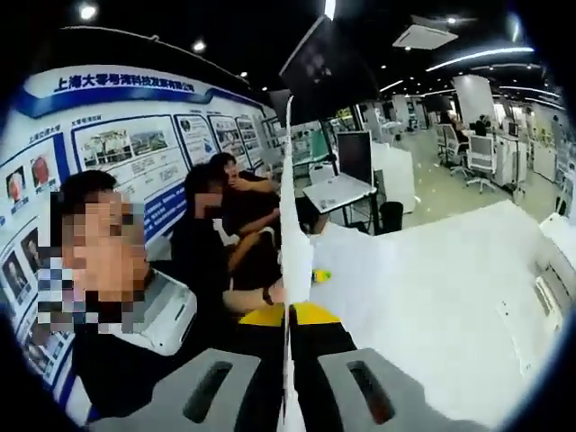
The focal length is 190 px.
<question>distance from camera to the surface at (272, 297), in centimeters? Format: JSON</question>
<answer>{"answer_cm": 50.8}</answer>
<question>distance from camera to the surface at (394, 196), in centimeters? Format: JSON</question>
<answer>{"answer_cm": 194.3}</answer>
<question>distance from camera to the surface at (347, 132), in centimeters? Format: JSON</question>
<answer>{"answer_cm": 80.4}</answer>
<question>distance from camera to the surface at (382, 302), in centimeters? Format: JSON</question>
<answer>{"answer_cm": 41.8}</answer>
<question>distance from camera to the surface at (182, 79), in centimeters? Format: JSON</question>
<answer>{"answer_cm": 167.9}</answer>
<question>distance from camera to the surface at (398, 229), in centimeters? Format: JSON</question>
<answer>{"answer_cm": 174.3}</answer>
